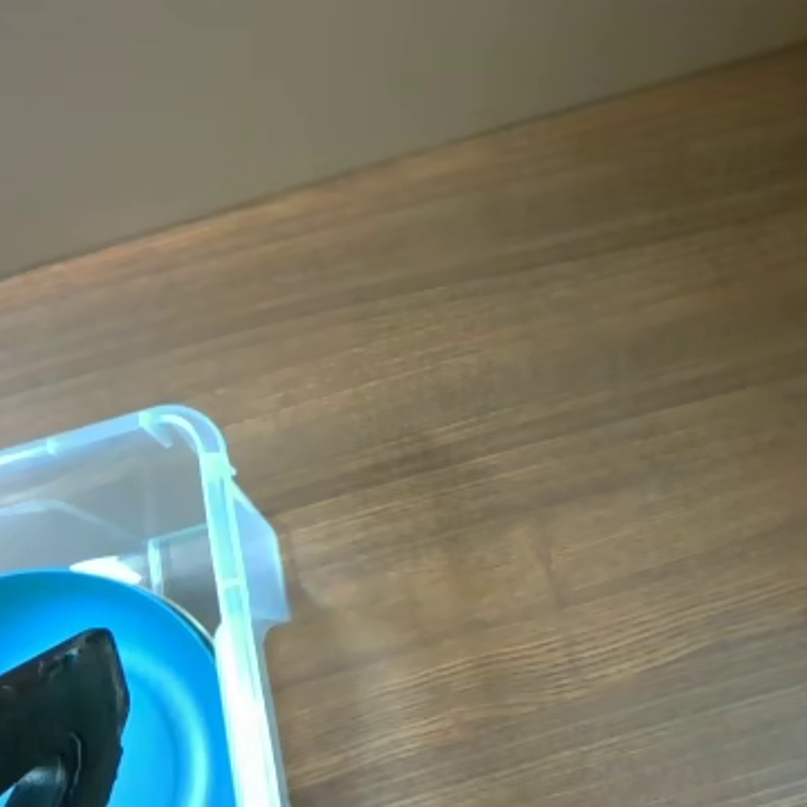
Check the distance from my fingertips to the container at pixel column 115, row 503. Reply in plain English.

33.8 cm, roughly.

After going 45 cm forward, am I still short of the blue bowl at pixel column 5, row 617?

No

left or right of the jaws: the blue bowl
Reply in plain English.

It's left for the blue bowl.

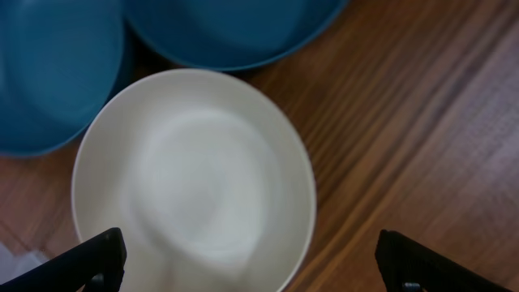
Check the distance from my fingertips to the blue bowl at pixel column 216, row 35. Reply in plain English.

21.0 cm, roughly.

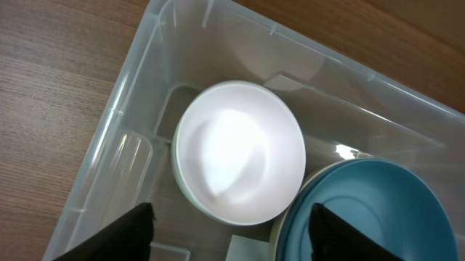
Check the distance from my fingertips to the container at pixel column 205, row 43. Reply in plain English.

13.2 cm, roughly.

